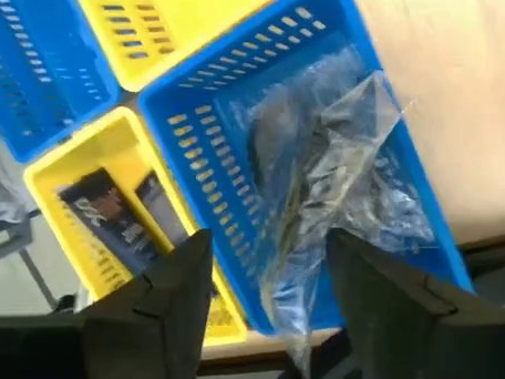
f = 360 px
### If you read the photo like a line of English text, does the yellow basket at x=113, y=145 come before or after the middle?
before

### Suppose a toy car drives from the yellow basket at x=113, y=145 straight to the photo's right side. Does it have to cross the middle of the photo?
yes

